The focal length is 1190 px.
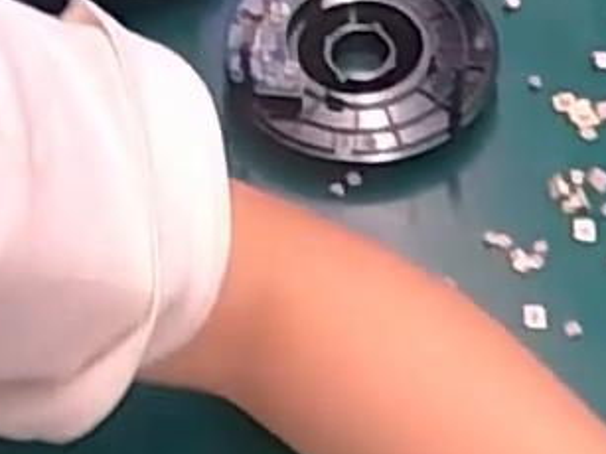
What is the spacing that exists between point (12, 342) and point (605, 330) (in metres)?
0.22

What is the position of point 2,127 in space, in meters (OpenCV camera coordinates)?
(-0.064, -0.021, 0.252)

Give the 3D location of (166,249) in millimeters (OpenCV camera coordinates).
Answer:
(-31, 5, 271)

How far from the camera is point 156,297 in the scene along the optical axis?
27.2 centimetres

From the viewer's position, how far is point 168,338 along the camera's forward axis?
28.6 cm

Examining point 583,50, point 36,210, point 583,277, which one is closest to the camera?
point 36,210

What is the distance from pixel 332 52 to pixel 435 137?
0.188 ft

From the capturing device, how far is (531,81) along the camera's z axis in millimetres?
461

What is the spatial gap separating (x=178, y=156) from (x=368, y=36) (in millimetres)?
188

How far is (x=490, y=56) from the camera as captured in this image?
0.45 meters

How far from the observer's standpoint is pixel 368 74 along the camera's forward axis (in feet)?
1.49

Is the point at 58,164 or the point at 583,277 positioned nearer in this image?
the point at 58,164

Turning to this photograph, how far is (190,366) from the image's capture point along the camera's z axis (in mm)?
330

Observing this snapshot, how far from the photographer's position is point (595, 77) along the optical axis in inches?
18.19

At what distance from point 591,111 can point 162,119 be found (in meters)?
0.21

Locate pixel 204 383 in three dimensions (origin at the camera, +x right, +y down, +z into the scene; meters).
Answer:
(-0.028, 0.044, 0.336)

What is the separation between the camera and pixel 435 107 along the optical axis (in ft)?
1.44

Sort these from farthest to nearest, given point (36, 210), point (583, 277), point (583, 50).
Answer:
point (583, 50) → point (583, 277) → point (36, 210)

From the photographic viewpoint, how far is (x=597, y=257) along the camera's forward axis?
1.378ft

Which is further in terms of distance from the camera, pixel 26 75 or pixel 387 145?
pixel 387 145

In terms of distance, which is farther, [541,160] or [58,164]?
[541,160]

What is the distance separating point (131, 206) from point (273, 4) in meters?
0.21

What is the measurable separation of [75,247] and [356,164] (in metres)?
0.19
